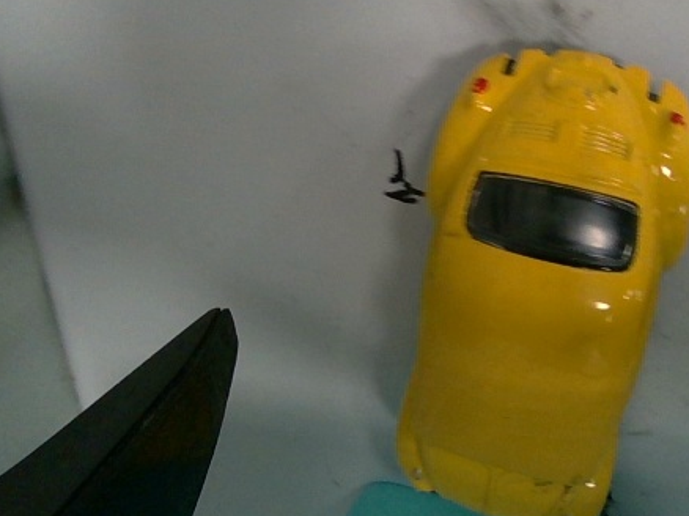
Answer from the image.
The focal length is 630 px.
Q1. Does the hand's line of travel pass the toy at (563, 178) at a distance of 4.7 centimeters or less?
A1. Yes.

